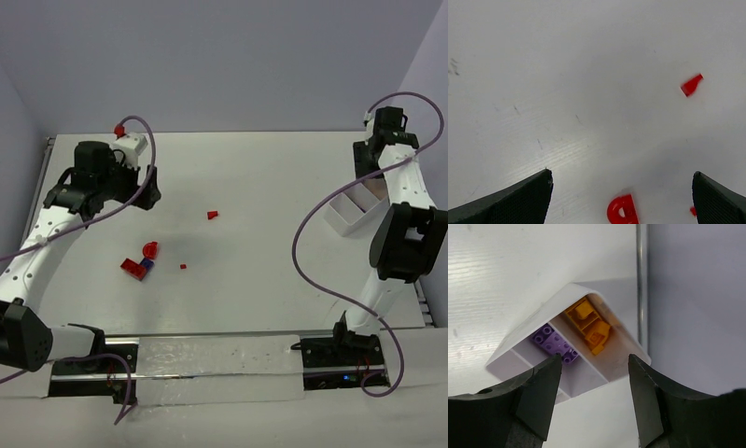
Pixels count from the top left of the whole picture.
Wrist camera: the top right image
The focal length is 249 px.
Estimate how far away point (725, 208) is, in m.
0.098
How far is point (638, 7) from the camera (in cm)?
37.7
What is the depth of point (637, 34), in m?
0.374
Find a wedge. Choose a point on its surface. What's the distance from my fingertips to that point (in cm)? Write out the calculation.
Where the fingertips would meet: pixel (621, 175), depth ≈ 14.9 cm
Wedge: pixel (691, 85), depth ≈ 36.8 cm
Forward = object depth - fingertip depth = 36.8 - 14.9 = 21.9 cm
Right of the fingertips ≈ 9.5 cm
Down from the fingertips ≈ -10.7 cm
Distance = √(forward² + right² + down²) = √(21.9² + 9.5² + (-10.7)²) = 26.2 cm
